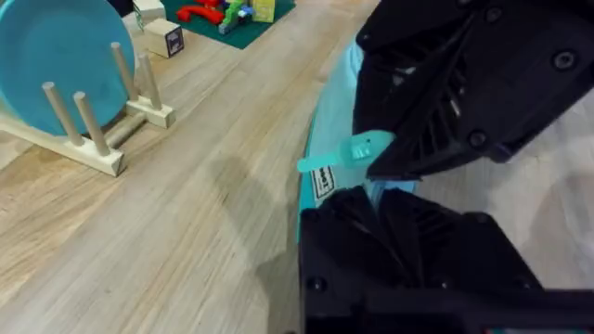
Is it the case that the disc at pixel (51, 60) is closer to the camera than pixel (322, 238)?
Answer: no
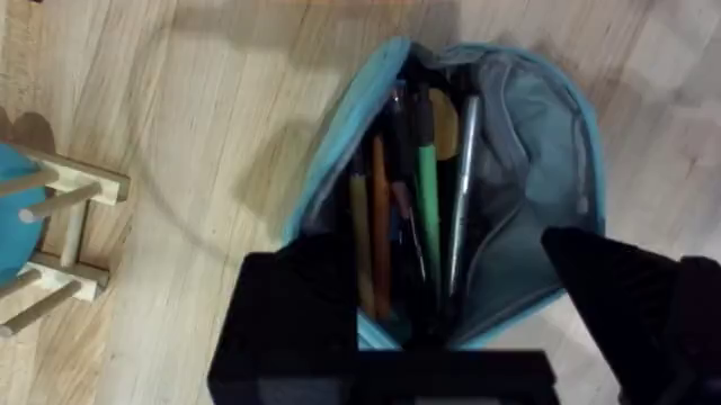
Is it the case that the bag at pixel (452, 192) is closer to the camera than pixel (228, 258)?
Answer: yes
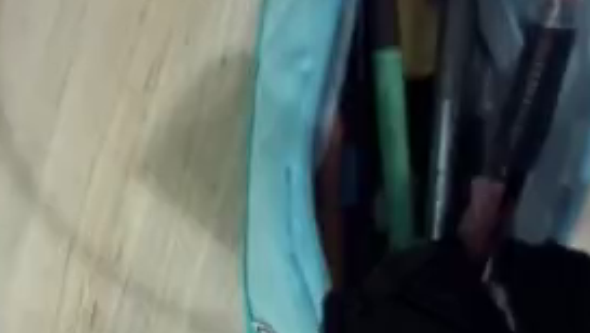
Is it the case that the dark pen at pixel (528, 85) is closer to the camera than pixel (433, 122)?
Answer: yes
